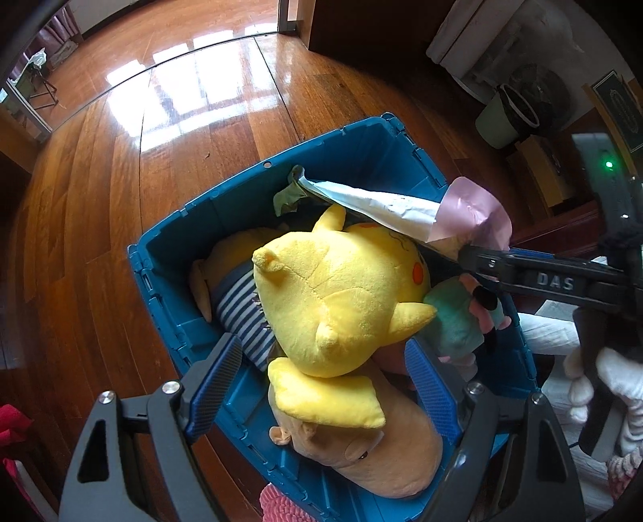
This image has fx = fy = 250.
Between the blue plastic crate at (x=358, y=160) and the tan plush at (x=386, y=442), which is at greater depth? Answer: The blue plastic crate
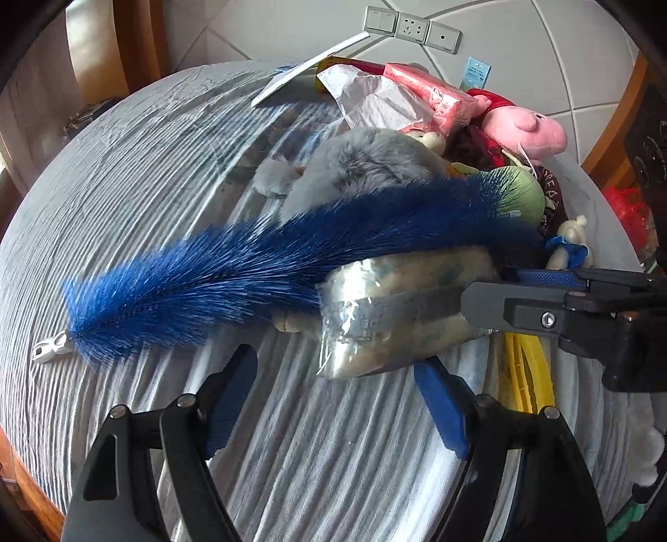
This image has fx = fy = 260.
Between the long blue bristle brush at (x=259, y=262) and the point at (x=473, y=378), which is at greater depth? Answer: The point at (x=473, y=378)
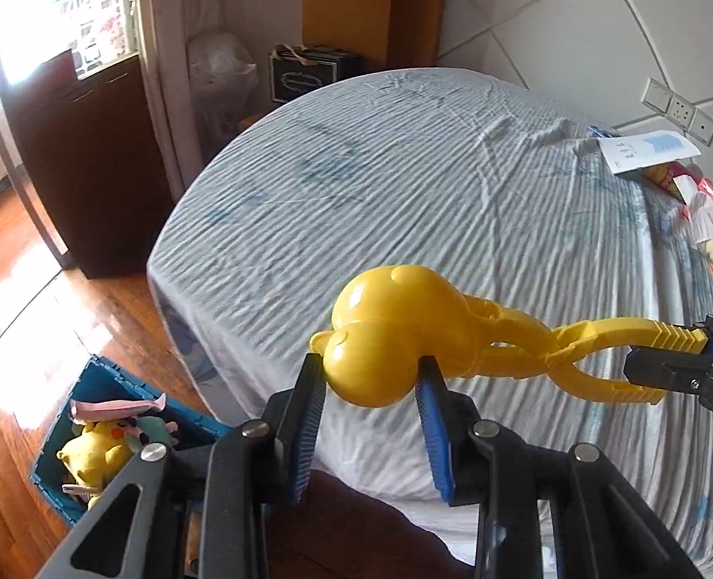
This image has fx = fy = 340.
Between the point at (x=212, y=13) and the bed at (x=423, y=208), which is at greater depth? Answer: The point at (x=212, y=13)
